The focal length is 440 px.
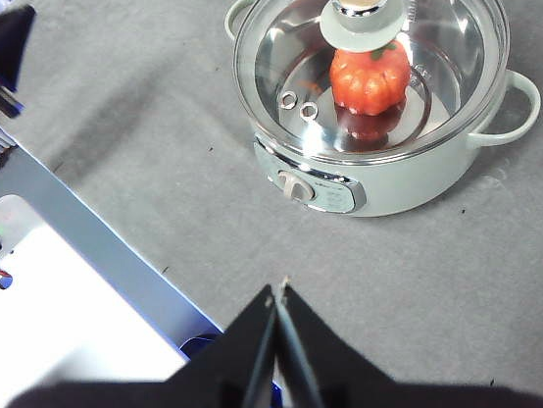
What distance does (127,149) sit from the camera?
57.7cm

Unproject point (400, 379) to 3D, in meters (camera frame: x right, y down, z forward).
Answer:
(0.120, 0.163, 0.408)

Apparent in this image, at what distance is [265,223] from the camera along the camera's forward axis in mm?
498

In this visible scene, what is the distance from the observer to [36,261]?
572mm

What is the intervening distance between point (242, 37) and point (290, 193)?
161 millimetres

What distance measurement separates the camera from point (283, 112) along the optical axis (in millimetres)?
488

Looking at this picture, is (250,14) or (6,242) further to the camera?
(6,242)

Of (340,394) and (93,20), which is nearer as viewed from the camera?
(340,394)

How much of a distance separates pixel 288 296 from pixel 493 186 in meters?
0.409

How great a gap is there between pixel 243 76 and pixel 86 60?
34.8cm

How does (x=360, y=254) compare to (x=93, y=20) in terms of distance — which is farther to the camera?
(x=93, y=20)

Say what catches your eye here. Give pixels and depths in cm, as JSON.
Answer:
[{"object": "pumpkin", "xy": [370, 77], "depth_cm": 41.9}]

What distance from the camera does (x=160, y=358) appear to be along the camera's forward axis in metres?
0.500

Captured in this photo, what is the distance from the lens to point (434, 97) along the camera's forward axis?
19.15 inches

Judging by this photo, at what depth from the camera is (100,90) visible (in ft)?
2.056

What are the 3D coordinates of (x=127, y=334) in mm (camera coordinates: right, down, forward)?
(-166, 152, 514)

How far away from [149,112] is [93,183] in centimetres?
11.9

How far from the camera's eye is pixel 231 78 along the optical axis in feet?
1.925
